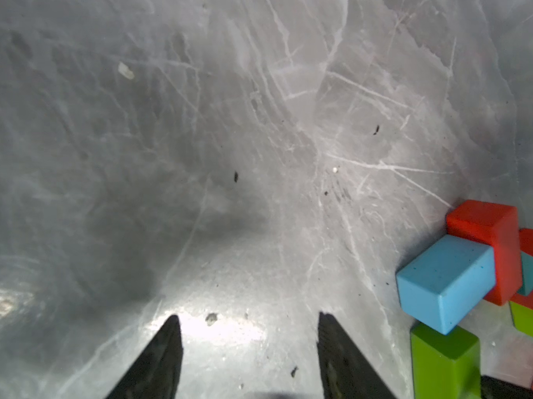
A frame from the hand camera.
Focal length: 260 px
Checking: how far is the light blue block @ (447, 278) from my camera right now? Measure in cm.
Maybe 15.6 cm.
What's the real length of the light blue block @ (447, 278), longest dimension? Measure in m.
I make the light blue block @ (447, 278) about 0.063 m.
